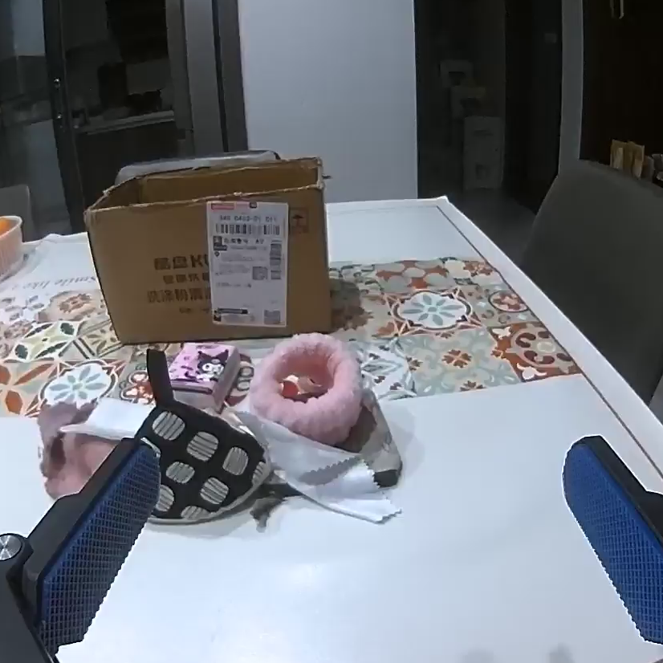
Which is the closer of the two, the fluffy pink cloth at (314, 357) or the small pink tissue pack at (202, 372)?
The fluffy pink cloth is closer.
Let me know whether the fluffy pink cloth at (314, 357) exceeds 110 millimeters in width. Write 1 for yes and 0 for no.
0
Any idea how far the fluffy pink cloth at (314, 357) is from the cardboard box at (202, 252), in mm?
About 178 millimeters.
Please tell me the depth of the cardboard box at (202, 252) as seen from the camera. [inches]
Depth: 17.1 inches.
